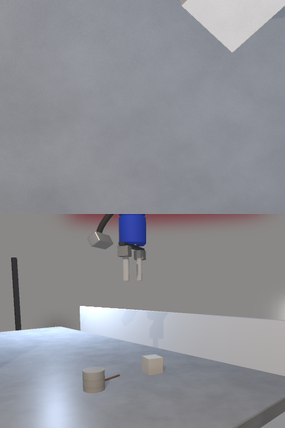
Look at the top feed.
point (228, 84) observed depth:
347 millimeters.
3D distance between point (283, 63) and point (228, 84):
37 millimeters.
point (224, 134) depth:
366 millimeters.
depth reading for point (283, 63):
340 millimeters.
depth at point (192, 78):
344 millimeters.
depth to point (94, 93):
348 millimeters.
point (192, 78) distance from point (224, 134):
48 millimeters.
